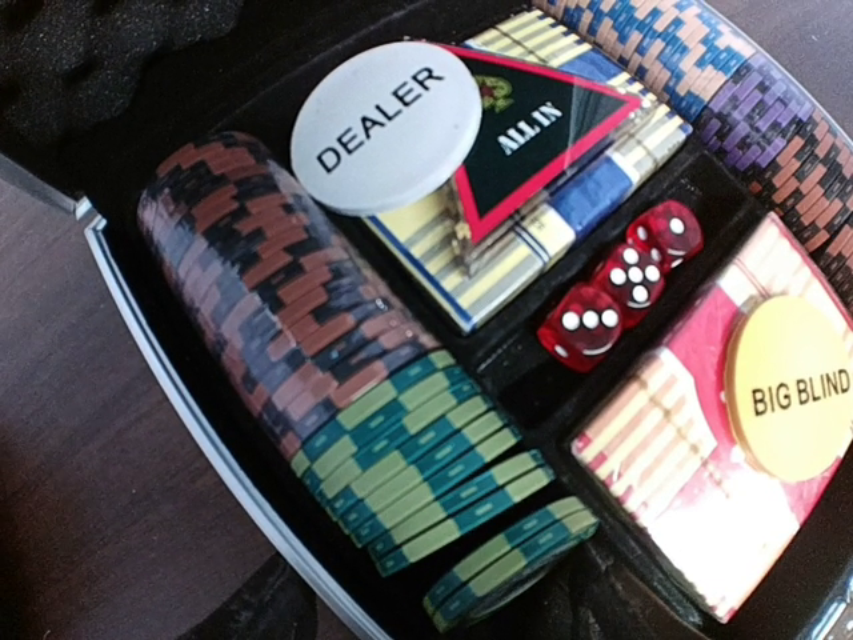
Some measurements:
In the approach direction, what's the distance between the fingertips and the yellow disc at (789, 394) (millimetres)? The axial distance from the jaws to the yellow disc at (789, 394) is 10 mm.
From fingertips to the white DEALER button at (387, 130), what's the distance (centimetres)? The gap from the gripper tips to the white DEALER button at (387, 130) is around 9.9 cm.
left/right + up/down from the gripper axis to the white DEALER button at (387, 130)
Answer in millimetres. To line the gripper up with the white DEALER button at (387, 130) in its own frame, it should move 13 mm left and 90 mm up.
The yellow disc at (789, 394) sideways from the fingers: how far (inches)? Lining my fingers up with the yellow disc at (789, 394) takes a sideways move of 3.3 in right.
